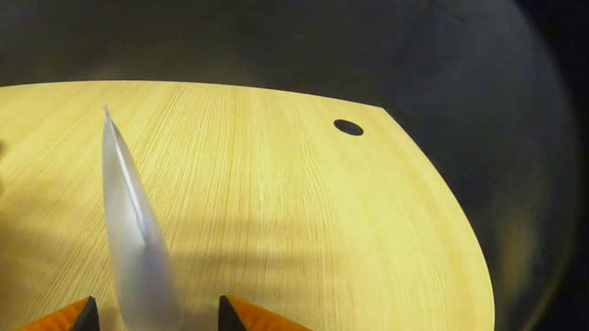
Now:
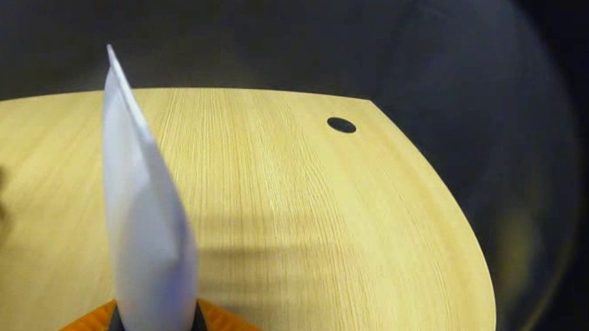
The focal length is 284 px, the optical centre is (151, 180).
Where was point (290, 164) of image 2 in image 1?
[287, 158]
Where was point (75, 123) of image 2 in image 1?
[79, 108]
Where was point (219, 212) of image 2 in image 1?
[205, 198]
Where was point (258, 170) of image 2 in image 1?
[252, 161]
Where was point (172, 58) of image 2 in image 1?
[181, 52]
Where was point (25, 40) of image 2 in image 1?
[41, 26]
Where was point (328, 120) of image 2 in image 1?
[335, 122]
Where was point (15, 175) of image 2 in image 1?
[12, 149]
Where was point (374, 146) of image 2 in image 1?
[380, 149]
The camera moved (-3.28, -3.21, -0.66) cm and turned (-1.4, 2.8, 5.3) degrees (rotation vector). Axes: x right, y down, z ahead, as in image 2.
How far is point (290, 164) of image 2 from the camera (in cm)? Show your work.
In image 1: (287, 158)
Lens distortion: too large to triangulate
Depth ≈ 35.5 cm
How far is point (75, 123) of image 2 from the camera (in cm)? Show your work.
In image 1: (79, 108)
Lens distortion: too large to triangulate
Depth ≈ 50.3 cm
